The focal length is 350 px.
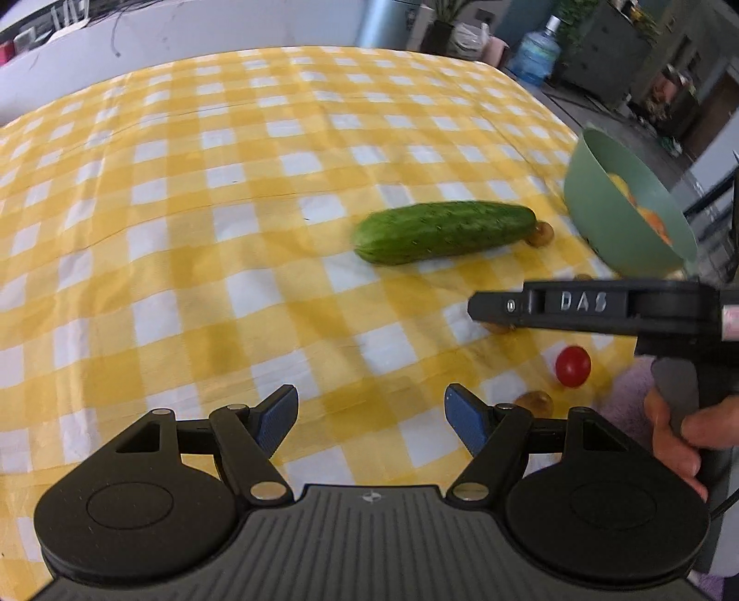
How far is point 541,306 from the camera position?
139mm

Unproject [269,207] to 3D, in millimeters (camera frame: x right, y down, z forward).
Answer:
(-71, -71, 228)

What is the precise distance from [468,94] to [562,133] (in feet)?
0.58

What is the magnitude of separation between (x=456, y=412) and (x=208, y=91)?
38.5 cm

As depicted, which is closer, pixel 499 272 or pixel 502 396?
pixel 502 396

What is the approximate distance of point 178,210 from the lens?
8.23 inches

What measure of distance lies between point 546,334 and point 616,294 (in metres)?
0.14

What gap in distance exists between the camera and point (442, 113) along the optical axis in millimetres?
362

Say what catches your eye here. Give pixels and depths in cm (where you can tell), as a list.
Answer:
- green cucumber (444, 232): 21.2 cm
- water jug (536, 56)
- green bowl (605, 204): 25.3 cm
- red cherry tomato (573, 366): 20.5 cm

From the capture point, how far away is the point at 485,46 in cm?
158.7

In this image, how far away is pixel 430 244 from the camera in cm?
21.2

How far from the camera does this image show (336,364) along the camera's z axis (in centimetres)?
18.6

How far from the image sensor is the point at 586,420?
8.2 centimetres

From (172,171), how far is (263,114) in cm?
11.1

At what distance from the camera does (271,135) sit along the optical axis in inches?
10.63

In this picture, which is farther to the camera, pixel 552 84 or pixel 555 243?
pixel 552 84

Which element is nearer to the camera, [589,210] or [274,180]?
[274,180]

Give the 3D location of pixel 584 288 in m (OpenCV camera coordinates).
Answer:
(0.081, -0.008, 0.114)
